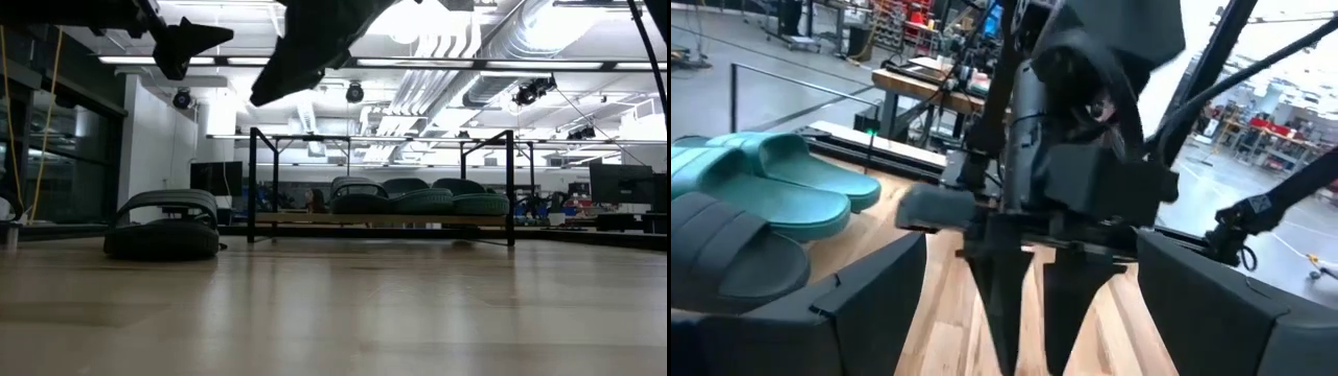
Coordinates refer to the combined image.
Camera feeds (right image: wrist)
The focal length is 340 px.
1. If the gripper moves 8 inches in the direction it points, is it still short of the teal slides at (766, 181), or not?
Yep
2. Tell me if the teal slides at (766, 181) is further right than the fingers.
Nope
